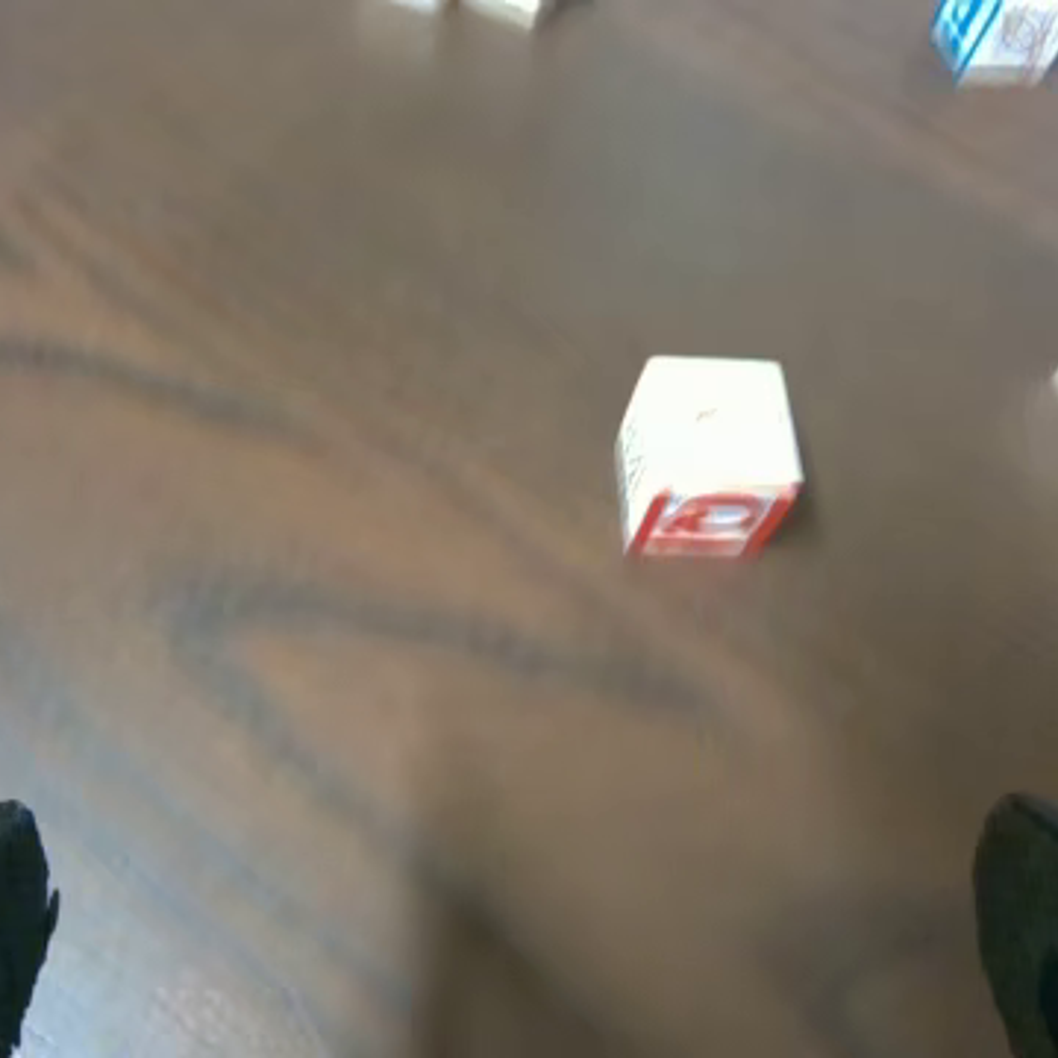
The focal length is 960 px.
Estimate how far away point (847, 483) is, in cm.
22.6
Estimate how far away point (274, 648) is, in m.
0.19
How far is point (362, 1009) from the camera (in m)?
0.17
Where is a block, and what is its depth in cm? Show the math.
Position in the image: (712, 480)
Opposite edges: (705, 553), (711, 359)
Apparent size = √((711 - 705)² + (553 - 359)²) = 194 px
True size ≈ 4.2 cm
Distance from the camera = focal length · true size / apparent size = 960 · 4.2 / 194 = 20.8 cm
